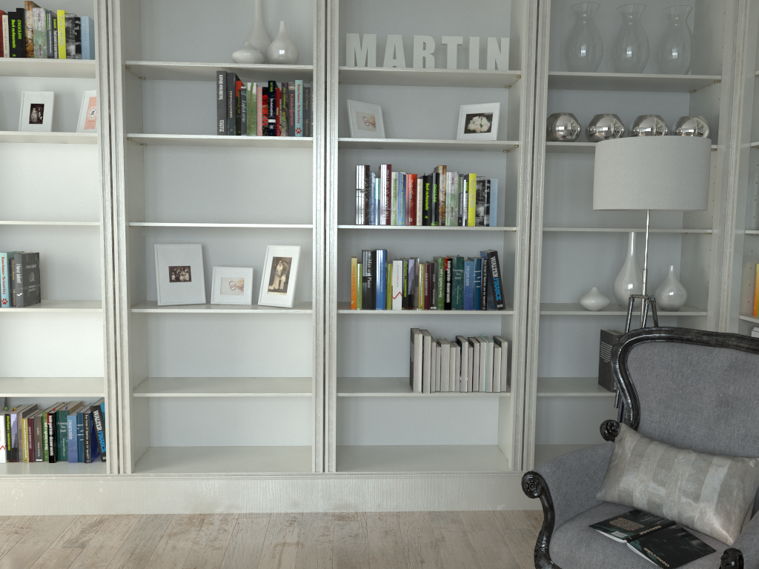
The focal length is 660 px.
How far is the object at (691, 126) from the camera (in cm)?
323.9
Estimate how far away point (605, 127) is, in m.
3.146
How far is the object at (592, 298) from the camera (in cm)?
326.4
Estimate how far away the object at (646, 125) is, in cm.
322.8
